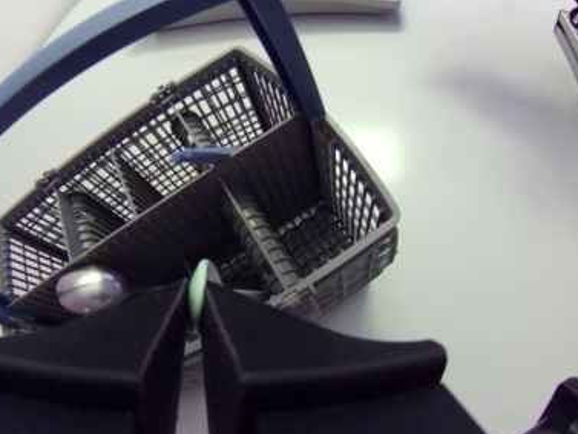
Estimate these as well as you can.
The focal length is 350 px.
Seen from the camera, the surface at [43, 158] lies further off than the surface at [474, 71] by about 60 millimetres.
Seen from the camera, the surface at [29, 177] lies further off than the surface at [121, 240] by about 192 millimetres.
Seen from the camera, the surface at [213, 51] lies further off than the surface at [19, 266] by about 187 millimetres.
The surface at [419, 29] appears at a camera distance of 338 millimetres.
